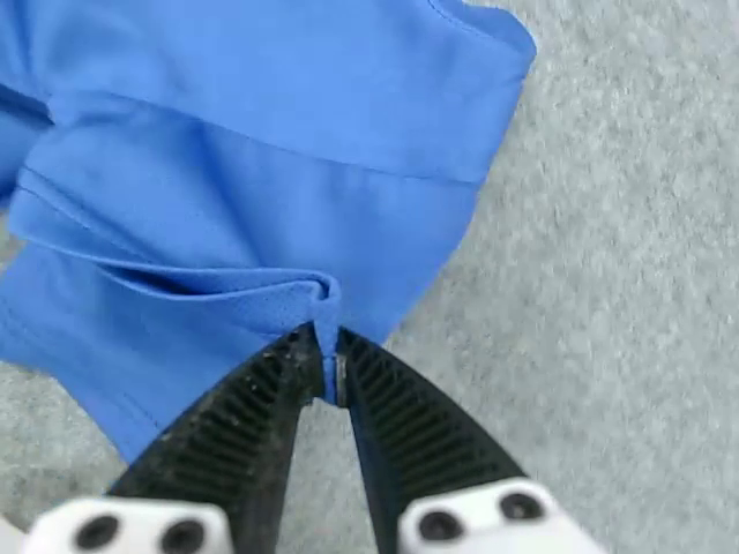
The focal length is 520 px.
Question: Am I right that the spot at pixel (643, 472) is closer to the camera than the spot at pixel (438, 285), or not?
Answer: No

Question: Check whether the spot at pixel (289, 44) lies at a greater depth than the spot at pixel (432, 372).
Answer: No

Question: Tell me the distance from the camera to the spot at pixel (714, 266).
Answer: The spot at pixel (714, 266) lies at roughly 13.0 in from the camera.

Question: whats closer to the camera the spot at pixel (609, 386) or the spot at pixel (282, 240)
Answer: Of the spot at pixel (609, 386) and the spot at pixel (282, 240), the shallower in depth is the spot at pixel (282, 240).

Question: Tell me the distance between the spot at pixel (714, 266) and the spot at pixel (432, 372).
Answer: Straight-line distance, the spot at pixel (714, 266) to the spot at pixel (432, 372): 7.9 in.

